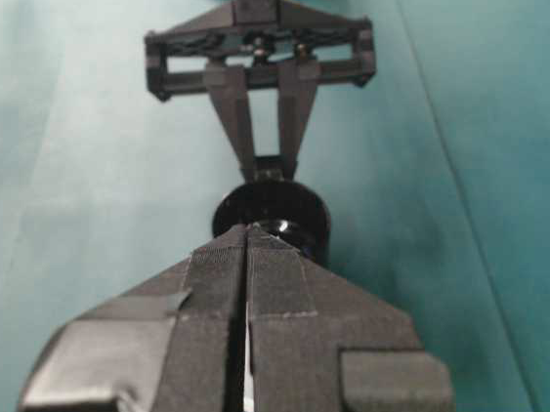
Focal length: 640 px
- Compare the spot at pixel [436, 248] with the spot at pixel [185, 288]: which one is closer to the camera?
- The spot at pixel [185, 288], it seems.
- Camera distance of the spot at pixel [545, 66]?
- It's roughly 58.0 cm from the lens.
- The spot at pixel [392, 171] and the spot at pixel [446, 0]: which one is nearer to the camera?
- the spot at pixel [392, 171]
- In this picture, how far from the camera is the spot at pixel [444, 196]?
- 48.2 cm.
